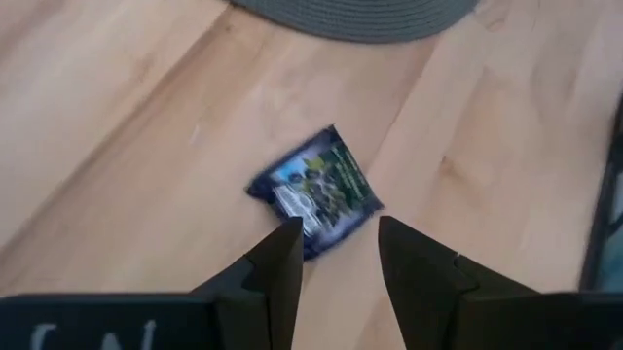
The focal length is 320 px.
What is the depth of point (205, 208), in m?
0.18
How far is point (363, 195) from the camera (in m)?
0.20
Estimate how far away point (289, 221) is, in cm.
10.2
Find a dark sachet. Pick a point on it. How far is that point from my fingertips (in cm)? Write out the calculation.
Where the fingertips would meet: pixel (343, 232), depth ~ 11.0 cm
Dark sachet: pixel (312, 186), depth ~ 18.8 cm
Ahead = object depth - fingertip depth = 18.8 - 11.0 = 7.8 cm
Right of the fingertips ~ -1.1 cm
Down from the fingertips ~ -1.4 cm
Distance = sqrt(ahead**2 + right**2 + down**2) = sqrt(7.8**2 + (-1.1)**2 + (-1.4)**2) = 8.0 cm
